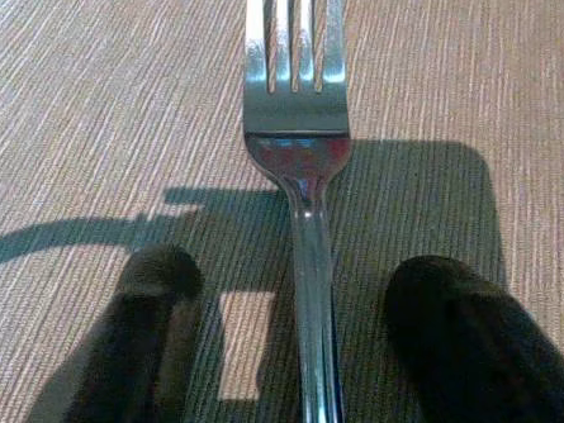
1. depth of the spot at pixel (90, 376)
A rough figure will do. Answer in a sentence.
From where the picture was taken, the spot at pixel (90, 376) is about 6 cm away.
2. Work out how far the spot at pixel (328, 169) is from the spot at pixel (145, 96). A rough figure will do. Answer in a sentence.
Between the spot at pixel (328, 169) and the spot at pixel (145, 96), the distance is 5 cm.
3. What distance is the spot at pixel (511, 313) from the camera at? A rough figure will do. Answer in a sentence.
Seen from the camera, the spot at pixel (511, 313) lies at a depth of 8 cm.
4. Is distance camera to the spot at pixel (328, 169) smaller than 8 cm? True or false?
false
5. How far is it from the spot at pixel (280, 207) over to the spot at pixel (90, 376)? A rough figure will do. Answer in a sentence.
From the spot at pixel (280, 207) to the spot at pixel (90, 376) it is 6 cm.
